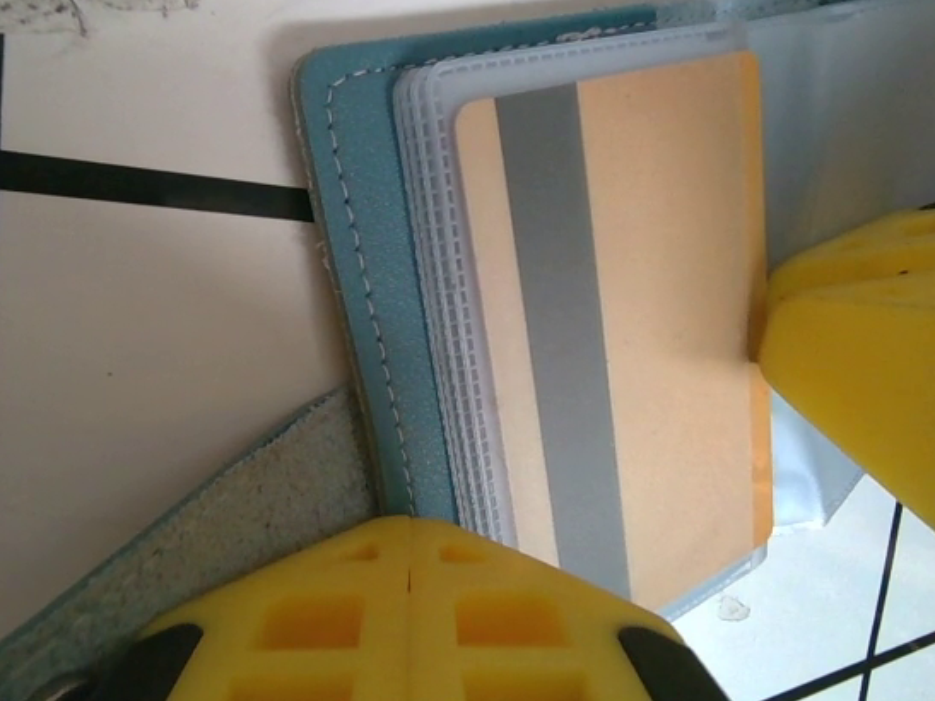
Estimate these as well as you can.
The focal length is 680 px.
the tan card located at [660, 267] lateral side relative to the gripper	Right
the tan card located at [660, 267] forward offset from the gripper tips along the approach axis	2.2 centimeters
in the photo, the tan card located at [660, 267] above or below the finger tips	Above
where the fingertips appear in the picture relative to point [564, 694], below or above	Above
